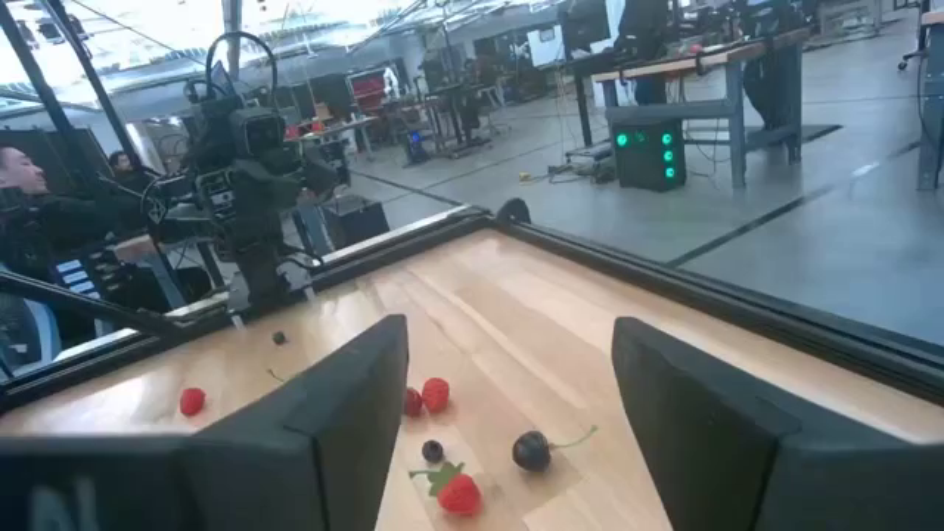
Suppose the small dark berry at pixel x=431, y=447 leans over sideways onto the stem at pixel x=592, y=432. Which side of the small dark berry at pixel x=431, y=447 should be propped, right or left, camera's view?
Right
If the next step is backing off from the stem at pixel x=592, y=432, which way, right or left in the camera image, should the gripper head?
Left
